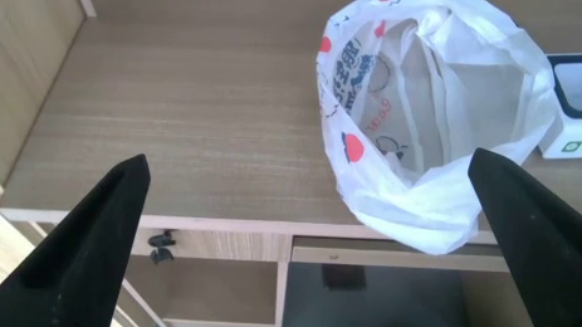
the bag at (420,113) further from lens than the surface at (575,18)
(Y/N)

N

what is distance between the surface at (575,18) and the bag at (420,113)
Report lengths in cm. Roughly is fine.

The distance is about 35 cm.

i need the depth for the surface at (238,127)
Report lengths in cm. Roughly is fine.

That's 49 cm.

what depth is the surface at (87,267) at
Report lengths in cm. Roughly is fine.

Roughly 9 cm.

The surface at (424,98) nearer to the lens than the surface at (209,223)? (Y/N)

N

